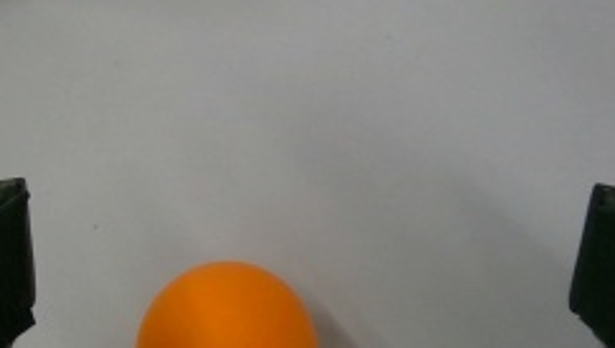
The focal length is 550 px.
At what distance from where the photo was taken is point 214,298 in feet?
0.371

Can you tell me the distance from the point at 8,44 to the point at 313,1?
0.128 metres

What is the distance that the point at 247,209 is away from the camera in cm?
16.6

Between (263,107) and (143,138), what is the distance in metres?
0.042

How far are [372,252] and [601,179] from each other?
7.1 centimetres

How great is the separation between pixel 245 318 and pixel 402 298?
0.054 metres

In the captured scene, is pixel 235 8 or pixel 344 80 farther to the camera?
pixel 235 8

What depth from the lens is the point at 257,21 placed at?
21.8 centimetres

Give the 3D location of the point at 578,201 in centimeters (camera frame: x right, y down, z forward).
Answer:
(7.6, 0.8, 16.7)

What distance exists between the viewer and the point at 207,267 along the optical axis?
0.122m

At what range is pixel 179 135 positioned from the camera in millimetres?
184

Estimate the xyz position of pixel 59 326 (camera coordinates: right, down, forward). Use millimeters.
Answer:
(-68, 42, 146)

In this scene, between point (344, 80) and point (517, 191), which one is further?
point (344, 80)

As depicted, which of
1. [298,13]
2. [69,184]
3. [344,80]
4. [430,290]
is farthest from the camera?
[298,13]

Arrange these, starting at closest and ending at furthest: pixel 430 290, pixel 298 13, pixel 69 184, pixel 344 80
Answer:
1. pixel 430 290
2. pixel 69 184
3. pixel 344 80
4. pixel 298 13

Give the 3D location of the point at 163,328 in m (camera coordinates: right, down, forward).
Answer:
(-0.029, 0.032, 0.111)

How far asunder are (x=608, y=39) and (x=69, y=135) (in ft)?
0.632

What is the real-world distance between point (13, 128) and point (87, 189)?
1.74 inches

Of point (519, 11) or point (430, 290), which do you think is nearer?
point (430, 290)

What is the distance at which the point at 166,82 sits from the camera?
20.0 centimetres

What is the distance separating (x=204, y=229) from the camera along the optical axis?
6.41 inches

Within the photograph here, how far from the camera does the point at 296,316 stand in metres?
0.118

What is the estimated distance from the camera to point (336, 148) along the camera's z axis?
0.590ft
